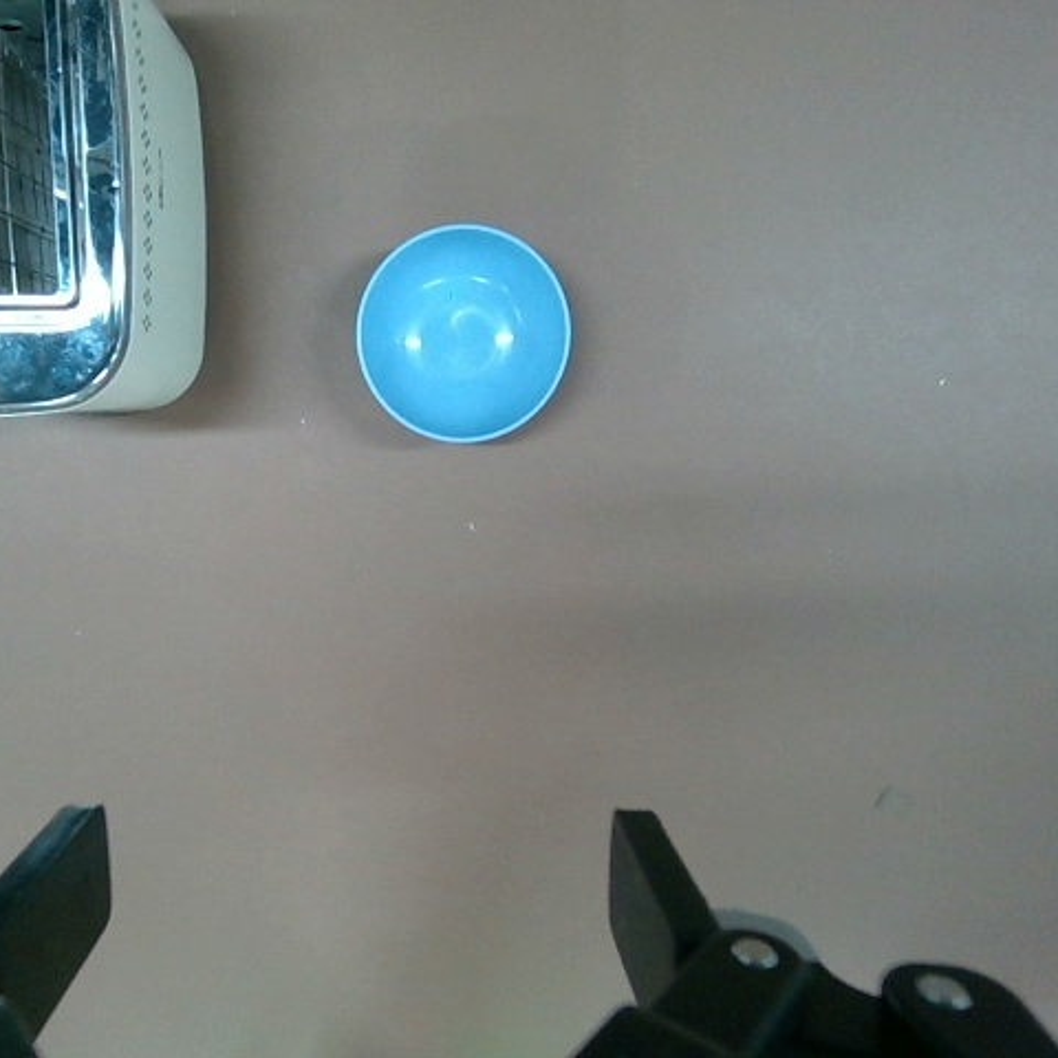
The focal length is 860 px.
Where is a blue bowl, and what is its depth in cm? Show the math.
Pixel: (461, 320)
Edge pixels: (463, 225), (463, 441)
Size in the image = 441 - 225 = 216 px
True size: about 13.6 cm
Distance from the camera = focal length * true size / size in the image = 860 * 13.6 / 216 = 54.1 cm
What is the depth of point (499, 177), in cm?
57.6
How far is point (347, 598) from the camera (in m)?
0.618
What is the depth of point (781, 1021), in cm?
9.3
